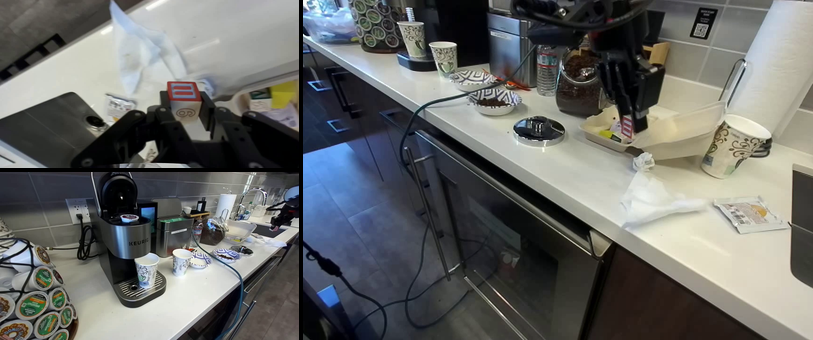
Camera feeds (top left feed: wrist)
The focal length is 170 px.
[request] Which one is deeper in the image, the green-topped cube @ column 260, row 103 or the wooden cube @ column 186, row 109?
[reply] The green-topped cube.
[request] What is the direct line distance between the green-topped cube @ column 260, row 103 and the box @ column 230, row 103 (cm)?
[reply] 4.7 centimetres.
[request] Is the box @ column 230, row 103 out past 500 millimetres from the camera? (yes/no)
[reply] No.
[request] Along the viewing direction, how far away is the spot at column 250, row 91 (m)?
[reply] 0.273 metres.
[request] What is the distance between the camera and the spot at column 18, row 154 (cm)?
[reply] 76.8 centimetres.
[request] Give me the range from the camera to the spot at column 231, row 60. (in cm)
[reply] 27.6 centimetres.
